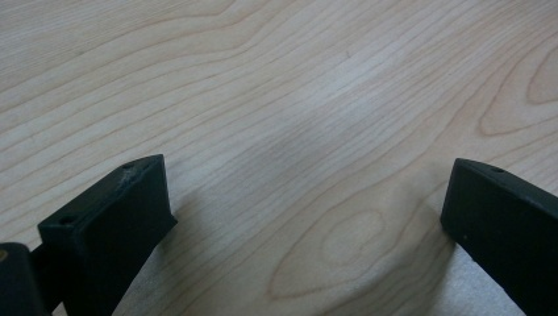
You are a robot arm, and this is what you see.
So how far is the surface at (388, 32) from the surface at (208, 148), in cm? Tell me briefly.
Roughly 10 centimeters in a straight line.
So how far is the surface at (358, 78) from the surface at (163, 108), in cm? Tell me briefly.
Roughly 8 centimeters in a straight line.
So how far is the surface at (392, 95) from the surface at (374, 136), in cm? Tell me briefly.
Roughly 2 centimeters in a straight line.
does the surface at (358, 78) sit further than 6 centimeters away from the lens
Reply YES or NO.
YES
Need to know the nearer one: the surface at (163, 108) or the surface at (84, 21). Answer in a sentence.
The surface at (163, 108) sits closer.
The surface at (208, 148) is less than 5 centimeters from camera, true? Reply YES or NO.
NO
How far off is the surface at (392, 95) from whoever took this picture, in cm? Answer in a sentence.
That's 12 centimeters.
